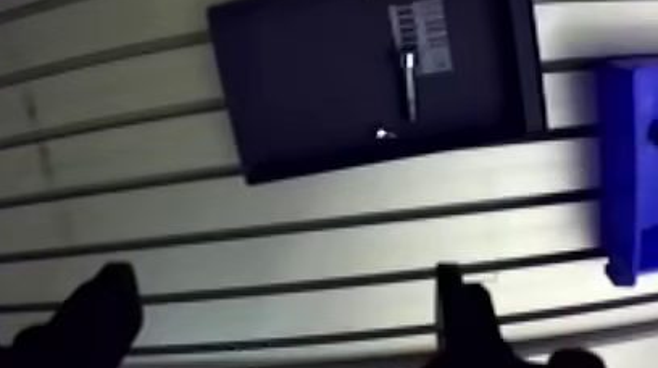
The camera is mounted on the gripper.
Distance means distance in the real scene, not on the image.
Q1. Kindly provide the distance between the point at (249, 107) and the point at (366, 313).
A1. 18.6cm

Q2. Give me the depth of the point at (366, 313).
A2. 48.2cm

Q3. the point at (579, 87) or the point at (252, 271) nearer to camera
A3. the point at (579, 87)

Q4. The point at (252, 271) to the point at (579, 87), how far?
A4. 28.3cm

Q5. closer to camera: the point at (249, 107) or the point at (657, 65)?
A5. the point at (657, 65)

Q6. Between the point at (458, 163) and the point at (657, 65), how far is it?
A6. 15.9cm

Q7. Is the point at (458, 163) nearer than 99cm to the camera or not? True or false?
A7. true

